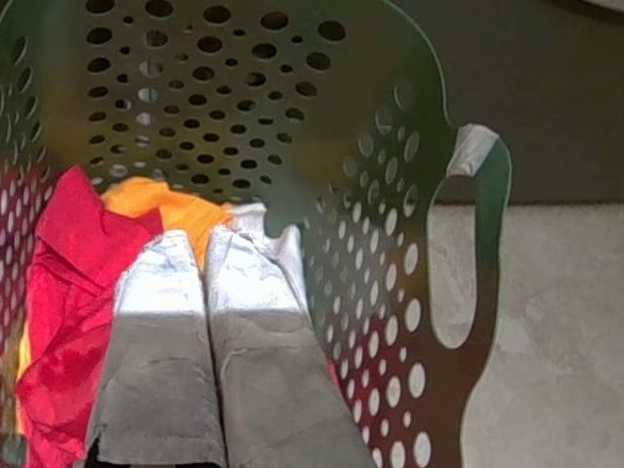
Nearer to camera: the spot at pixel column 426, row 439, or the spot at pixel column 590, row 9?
That would be the spot at pixel column 426, row 439.
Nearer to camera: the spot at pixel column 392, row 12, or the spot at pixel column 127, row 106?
That would be the spot at pixel column 392, row 12.
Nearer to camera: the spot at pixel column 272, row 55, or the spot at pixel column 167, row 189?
That would be the spot at pixel column 272, row 55.
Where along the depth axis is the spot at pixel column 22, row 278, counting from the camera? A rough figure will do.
Its depth is about 607 mm.
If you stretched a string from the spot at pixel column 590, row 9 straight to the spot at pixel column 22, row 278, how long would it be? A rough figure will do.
Around 456 mm.
